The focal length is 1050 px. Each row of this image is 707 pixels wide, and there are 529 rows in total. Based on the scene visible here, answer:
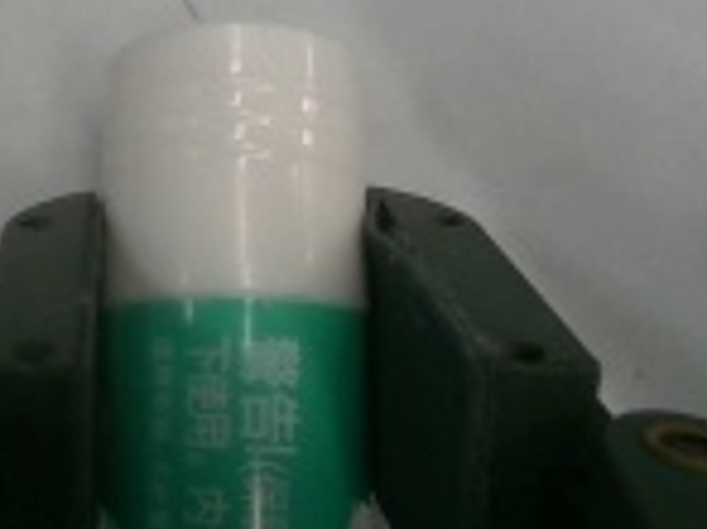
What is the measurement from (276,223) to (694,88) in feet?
0.21

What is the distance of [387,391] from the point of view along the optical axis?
0.270 feet

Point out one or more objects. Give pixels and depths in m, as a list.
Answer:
- glue stick (233, 367): 0.074 m

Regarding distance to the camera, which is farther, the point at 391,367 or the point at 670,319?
the point at 670,319

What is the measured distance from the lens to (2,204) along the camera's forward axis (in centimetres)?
11.1

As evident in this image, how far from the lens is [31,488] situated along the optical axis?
0.221ft

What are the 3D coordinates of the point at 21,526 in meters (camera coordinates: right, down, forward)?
(-0.022, 0.018, 0.068)

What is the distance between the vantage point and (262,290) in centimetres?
7.6

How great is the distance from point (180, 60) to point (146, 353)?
2.3 centimetres

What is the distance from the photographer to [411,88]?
0.12 meters

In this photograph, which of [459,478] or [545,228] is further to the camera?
[545,228]

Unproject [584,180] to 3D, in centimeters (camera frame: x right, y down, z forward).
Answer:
(2.4, -0.9, 12.0)

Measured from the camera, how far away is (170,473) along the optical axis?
0.07 meters

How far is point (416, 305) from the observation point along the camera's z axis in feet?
0.26

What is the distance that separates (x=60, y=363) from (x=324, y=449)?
21 millimetres

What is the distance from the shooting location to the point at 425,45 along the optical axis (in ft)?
0.40

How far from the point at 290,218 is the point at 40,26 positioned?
5.3 centimetres

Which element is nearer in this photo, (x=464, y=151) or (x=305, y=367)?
(x=305, y=367)
